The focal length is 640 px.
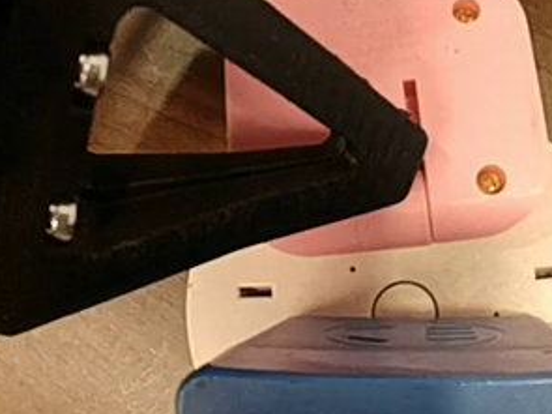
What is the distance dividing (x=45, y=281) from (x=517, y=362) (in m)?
0.071

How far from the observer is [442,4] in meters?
0.129

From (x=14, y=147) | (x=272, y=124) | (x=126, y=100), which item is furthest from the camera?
(x=126, y=100)

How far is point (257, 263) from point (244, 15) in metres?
0.088

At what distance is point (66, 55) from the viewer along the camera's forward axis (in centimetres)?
7.9

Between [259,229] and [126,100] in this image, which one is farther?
[126,100]

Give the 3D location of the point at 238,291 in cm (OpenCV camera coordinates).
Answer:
(-1.0, 2.2, 16.8)

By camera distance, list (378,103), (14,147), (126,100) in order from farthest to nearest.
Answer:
(126,100), (378,103), (14,147)

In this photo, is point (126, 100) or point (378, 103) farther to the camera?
point (126, 100)

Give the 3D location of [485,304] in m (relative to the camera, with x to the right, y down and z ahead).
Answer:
(0.053, 0.026, 0.157)

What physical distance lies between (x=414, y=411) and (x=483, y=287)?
87 mm

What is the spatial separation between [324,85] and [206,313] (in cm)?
8.6

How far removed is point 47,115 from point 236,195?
0.130 feet

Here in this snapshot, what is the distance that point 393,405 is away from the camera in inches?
3.08

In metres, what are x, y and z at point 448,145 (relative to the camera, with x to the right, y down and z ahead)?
(0.036, -0.013, 0.128)

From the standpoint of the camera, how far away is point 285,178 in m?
0.115

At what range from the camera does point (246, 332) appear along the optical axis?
0.167 meters

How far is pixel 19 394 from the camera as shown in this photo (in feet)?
0.640

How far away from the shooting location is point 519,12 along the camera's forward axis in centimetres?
12.5

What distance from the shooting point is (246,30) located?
0.300 ft

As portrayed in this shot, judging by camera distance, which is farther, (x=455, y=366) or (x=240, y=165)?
(x=240, y=165)

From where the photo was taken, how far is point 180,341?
182mm

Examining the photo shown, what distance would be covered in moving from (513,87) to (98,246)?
8.8cm
